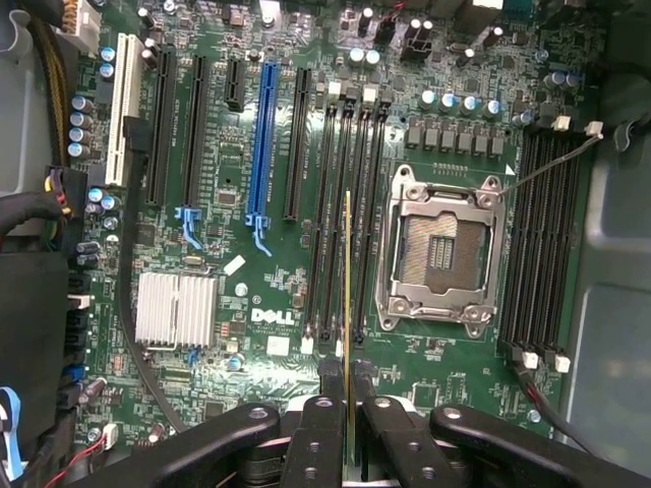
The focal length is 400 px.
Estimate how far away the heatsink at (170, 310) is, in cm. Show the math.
Physical size ≈ 4.5 cm
Edges: (138, 308), (214, 313)
Size in pixels = √((214 - 138)² + (313 - 308)²) = 76 px
Distance = focal length × physical size / size in pixels = 400 × 4.5 / 76 = 23.7 cm
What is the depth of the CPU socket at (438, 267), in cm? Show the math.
Physical size ≈ 8.4 cm
Edges: (434, 320), (446, 185)
Size in pixels = √((446 - 434)² + (320 - 185)²) = 136 px
Distance = focal length × physical size / size in pixels = 400 × 8.4 / 136 = 24.7 cm
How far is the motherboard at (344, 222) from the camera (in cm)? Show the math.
Physical size ≈ 31.1 cm
Edges: (86, 222), (582, 222)
Size in pixels = 582 - 86 = 496 px
Distance = focal length × physical size / size in pixels = 400 × 31.1 / 496 = 25.1 cm
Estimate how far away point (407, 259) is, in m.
0.25
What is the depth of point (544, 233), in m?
0.25
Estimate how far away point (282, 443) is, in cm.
9.5
